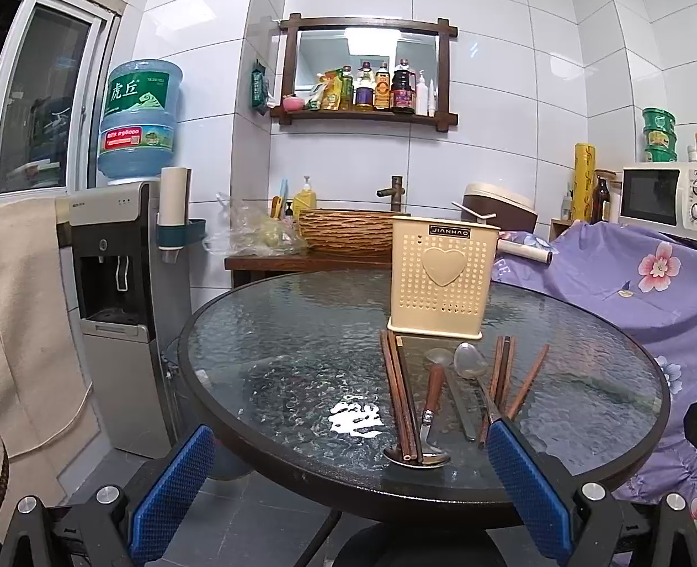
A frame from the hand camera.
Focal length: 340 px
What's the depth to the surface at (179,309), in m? 1.047 m
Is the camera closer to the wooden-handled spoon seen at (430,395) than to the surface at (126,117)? yes
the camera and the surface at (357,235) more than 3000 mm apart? no
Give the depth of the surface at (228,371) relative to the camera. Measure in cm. 33.8 cm
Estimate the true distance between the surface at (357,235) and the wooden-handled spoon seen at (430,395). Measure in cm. 77.4 cm
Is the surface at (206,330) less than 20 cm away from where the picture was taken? no
